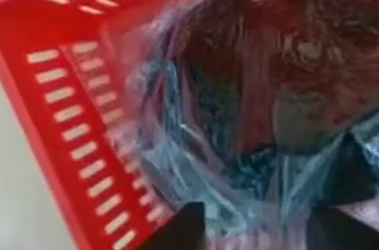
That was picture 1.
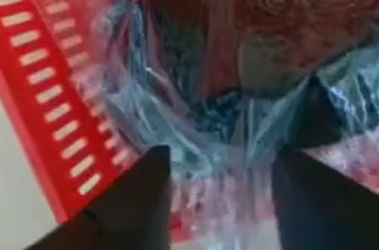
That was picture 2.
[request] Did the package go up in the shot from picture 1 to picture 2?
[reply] Yes.
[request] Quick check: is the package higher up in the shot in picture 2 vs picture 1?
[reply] Yes.
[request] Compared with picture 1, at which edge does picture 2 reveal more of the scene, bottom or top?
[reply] Bottom.
